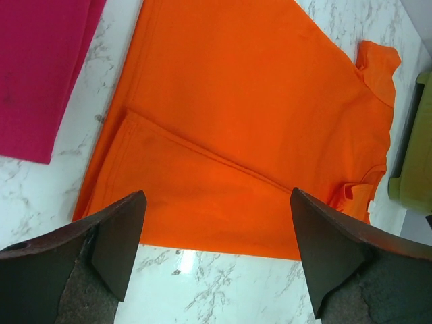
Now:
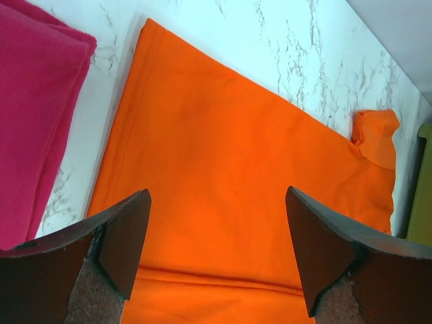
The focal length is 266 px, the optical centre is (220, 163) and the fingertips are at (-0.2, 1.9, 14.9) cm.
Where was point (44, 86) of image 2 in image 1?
out of view
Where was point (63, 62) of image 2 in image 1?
out of view
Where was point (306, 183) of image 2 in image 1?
[313, 95]
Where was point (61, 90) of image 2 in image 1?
out of view
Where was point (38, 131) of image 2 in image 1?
out of view
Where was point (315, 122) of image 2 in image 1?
[324, 38]
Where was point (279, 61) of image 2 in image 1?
out of view
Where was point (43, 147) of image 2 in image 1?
out of view
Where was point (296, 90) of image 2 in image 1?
[308, 3]
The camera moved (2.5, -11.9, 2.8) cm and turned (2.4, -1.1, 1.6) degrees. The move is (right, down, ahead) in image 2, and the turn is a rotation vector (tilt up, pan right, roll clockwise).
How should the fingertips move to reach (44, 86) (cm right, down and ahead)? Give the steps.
In image 1: out of view, so can't triangulate
Estimated depth ≈ 16.6 cm
Right of the camera ≈ -11.2 cm
Down from the camera ≈ -4.8 cm
Offset = (right, down, depth) - fingertips = (-11.2, -4.8, 16.6) - (-0.2, 1.9, 14.9) = (-11.0, -6.7, 1.7) cm
Is that point where the fingertips would close? no
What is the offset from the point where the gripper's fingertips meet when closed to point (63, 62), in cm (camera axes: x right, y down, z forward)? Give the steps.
In image 1: out of view, so can't triangulate
Estimated depth ≈ 16.8 cm
Right of the camera = (x - centre x) · depth / focal length = (63 - 220) · 16.8 / 266 = -9.9 cm
Down from the camera = (y - centre y) · depth / focal length = (62 - 163) · 16.8 / 266 = -6.4 cm
Offset = (right, down, depth) - fingertips = (-9.9, -6.4, 16.8) - (-0.2, 1.9, 14.9) = (-9.7, -8.3, 1.9) cm
Is that point where the fingertips would close? no
